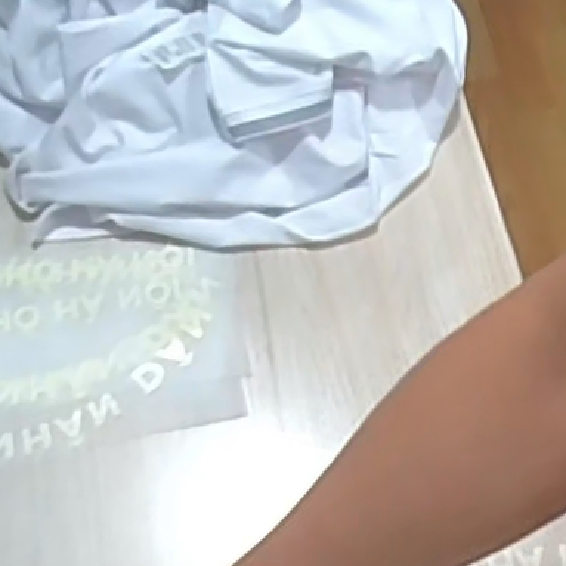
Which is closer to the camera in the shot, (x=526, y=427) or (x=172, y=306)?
(x=526, y=427)

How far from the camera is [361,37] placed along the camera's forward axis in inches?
25.56

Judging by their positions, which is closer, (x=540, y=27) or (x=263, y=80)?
(x=263, y=80)

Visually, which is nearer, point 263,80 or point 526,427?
point 526,427

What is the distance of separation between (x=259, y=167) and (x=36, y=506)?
10.32 inches

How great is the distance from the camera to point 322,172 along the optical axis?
66.9 centimetres

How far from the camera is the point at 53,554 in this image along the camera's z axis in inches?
22.70

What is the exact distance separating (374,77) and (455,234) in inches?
4.86

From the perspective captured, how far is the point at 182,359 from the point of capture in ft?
2.084

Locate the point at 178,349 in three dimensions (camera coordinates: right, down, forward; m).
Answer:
(-0.069, 0.043, 0.637)

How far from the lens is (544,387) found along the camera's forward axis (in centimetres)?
35.4

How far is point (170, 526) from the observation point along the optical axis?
589mm

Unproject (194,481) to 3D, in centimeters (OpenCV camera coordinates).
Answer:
(-5.5, 12.2, 60.4)

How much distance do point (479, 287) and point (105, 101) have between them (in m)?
0.287

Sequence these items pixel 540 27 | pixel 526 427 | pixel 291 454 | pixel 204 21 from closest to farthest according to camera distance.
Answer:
1. pixel 526 427
2. pixel 291 454
3. pixel 204 21
4. pixel 540 27

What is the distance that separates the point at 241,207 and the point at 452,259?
150 mm

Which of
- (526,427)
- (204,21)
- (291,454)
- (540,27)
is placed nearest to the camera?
(526,427)

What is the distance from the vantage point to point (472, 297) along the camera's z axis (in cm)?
65.3

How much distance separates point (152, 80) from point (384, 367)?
0.249 metres

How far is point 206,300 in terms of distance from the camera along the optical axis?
653mm

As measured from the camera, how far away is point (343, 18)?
65.3 cm

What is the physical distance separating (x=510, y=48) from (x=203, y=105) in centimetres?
122.4

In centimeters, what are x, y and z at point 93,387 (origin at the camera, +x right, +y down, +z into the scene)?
(-12.2, 6.7, 62.5)
